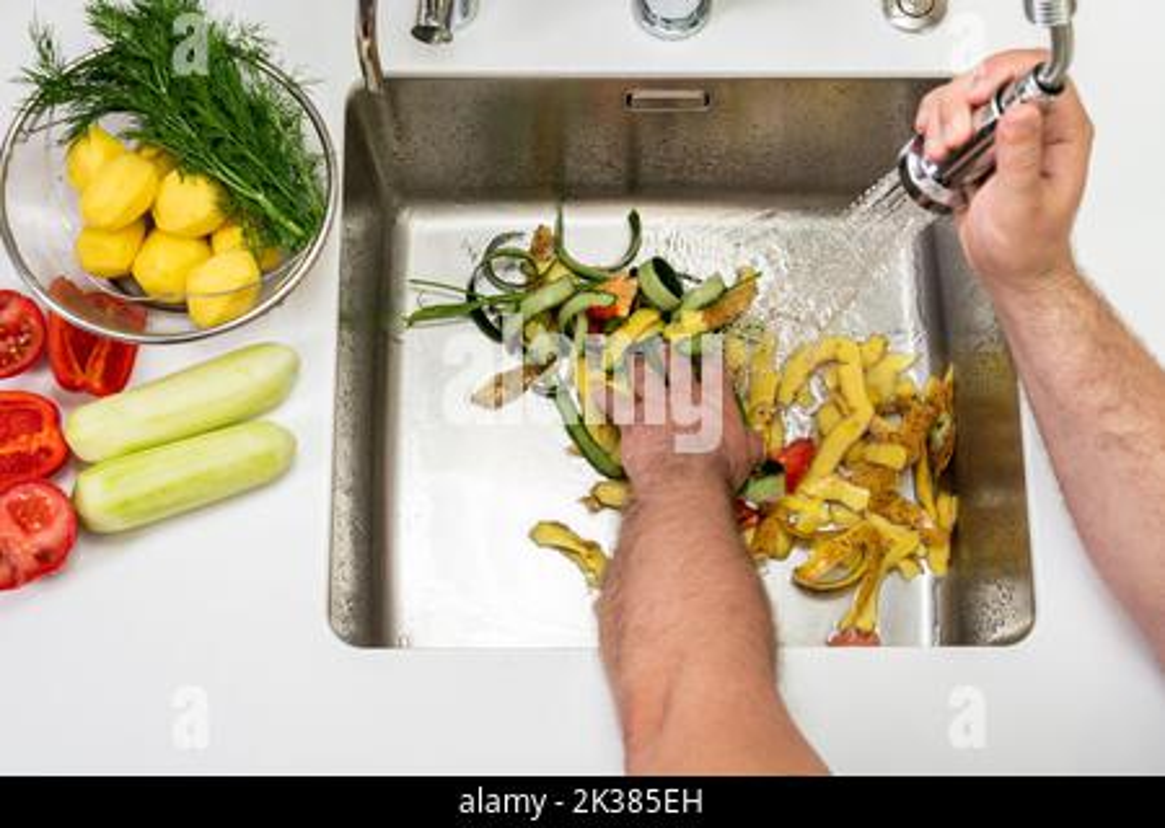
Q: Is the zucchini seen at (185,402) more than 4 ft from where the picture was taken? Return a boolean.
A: true
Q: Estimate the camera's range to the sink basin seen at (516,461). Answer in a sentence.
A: The image puts the sink basin seen at (516,461) at a depth of 5.6 ft.
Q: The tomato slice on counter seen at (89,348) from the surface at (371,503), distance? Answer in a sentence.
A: distance from the tomato slice on counter seen at (89,348) to the surface at (371,503) is roughly 0.8 ft
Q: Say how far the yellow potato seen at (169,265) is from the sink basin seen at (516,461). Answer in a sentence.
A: The yellow potato seen at (169,265) and the sink basin seen at (516,461) sit about 1.1 ft from each other.
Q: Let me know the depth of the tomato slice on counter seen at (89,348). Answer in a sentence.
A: In camera coordinates, the tomato slice on counter seen at (89,348) has a depth of 5.1 ft.
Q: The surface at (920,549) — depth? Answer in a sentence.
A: The image puts the surface at (920,549) at a depth of 5.5 ft.
